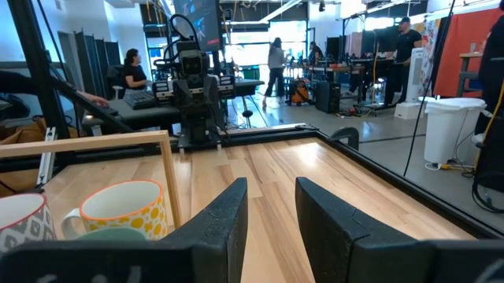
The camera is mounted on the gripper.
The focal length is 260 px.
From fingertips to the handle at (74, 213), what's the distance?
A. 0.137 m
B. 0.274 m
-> B
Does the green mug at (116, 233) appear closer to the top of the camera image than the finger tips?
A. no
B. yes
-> A
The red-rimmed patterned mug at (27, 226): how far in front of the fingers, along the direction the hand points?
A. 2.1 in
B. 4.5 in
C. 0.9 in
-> B
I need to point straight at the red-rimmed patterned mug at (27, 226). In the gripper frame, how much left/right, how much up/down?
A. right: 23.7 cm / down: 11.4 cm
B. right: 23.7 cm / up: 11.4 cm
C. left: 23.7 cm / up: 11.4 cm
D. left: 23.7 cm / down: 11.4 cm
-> D
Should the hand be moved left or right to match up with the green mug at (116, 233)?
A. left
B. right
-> A
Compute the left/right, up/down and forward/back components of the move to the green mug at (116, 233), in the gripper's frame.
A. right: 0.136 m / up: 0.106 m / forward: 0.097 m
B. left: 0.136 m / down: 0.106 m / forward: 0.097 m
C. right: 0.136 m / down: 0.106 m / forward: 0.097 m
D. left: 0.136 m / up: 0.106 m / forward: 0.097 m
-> B
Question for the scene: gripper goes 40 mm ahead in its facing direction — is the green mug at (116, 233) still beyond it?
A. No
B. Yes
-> B
